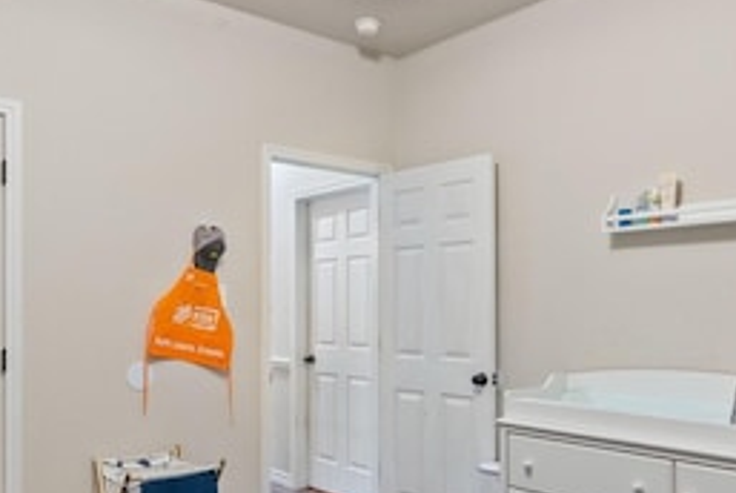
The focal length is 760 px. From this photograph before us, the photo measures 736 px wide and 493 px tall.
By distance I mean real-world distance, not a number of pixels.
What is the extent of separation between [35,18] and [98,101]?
0.39 meters

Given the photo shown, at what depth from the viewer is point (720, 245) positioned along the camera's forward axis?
9.77ft

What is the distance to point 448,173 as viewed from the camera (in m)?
3.98

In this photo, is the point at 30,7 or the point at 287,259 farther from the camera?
the point at 287,259

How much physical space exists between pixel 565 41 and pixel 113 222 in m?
2.18

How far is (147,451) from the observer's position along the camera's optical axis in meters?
3.30

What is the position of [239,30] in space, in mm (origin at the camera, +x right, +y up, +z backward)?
(-626, 1022, -3778)

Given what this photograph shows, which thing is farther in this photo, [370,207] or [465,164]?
[370,207]

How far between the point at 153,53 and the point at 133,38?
0.34 feet

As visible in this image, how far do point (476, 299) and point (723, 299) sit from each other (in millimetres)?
1183

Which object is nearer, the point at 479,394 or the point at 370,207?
the point at 479,394

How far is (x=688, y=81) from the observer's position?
3120mm

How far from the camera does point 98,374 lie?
3193 millimetres

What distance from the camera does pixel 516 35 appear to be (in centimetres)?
381

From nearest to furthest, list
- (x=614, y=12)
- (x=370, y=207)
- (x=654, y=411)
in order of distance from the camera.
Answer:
(x=654, y=411) → (x=614, y=12) → (x=370, y=207)

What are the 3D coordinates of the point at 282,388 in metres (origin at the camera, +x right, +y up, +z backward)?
(-0.62, -1.04, -5.40)

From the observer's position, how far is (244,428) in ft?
11.9

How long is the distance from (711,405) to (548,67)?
1689 millimetres

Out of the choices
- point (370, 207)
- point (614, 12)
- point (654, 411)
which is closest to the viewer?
point (654, 411)

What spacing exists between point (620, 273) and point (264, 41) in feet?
6.67

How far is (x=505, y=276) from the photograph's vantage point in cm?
377

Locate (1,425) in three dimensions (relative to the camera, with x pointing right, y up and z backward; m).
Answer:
(-1.44, -0.71, -2.92)

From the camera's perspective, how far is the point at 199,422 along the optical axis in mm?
3476
